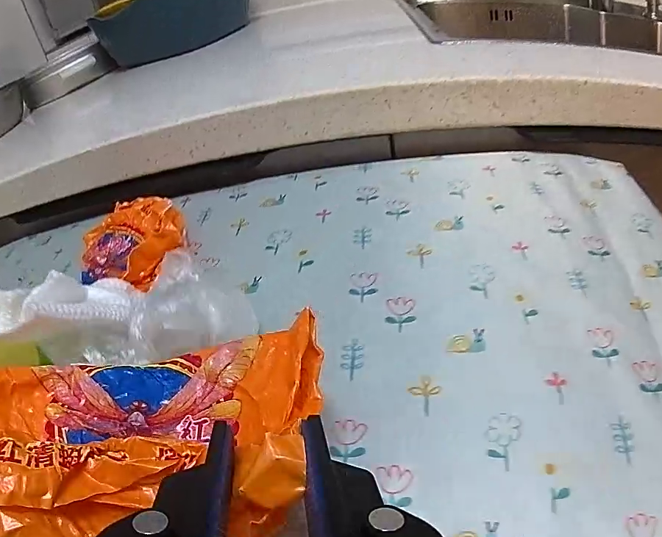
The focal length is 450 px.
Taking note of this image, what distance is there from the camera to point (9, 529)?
98 millimetres

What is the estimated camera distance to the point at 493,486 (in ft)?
0.517

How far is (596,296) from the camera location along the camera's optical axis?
0.726 feet

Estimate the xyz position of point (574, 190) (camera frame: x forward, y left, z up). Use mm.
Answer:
(299, -180, 61)

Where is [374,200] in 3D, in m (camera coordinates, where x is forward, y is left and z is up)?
(0.325, -0.031, 0.049)

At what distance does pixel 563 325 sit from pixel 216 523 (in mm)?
198

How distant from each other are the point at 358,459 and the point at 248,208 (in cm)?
22.5

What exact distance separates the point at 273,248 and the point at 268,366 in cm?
16.5

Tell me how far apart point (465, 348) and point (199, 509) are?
164 mm

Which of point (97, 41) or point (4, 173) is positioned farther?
point (97, 41)

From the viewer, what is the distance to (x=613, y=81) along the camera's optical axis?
29.7 cm

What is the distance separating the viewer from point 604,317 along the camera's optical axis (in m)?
0.210

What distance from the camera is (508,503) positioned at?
0.151m

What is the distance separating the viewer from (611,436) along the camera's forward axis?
0.161 m

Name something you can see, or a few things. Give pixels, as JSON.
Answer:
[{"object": "orange plastic bag", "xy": [118, 439]}]

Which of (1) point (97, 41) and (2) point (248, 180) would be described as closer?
(2) point (248, 180)

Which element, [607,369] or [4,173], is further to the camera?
[4,173]

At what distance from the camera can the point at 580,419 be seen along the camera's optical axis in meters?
0.171
